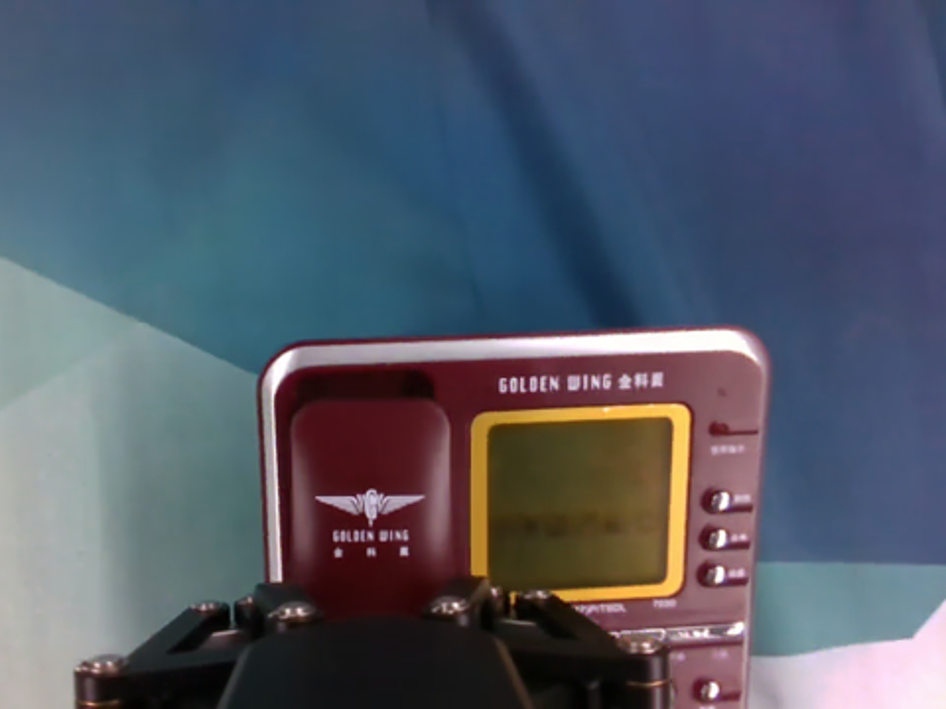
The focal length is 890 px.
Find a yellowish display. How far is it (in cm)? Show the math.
Location: (578, 469)
Opposite edges: (473, 503), (684, 503)
Size in the image = 684 - 473 = 211 px
True size ~ 7.1 cm
Distance = focal length * true size / size in the image = 890 * 7.1 / 211 = 29.9 cm
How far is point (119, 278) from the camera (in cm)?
34.4
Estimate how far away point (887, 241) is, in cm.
37.3
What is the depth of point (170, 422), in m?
0.344
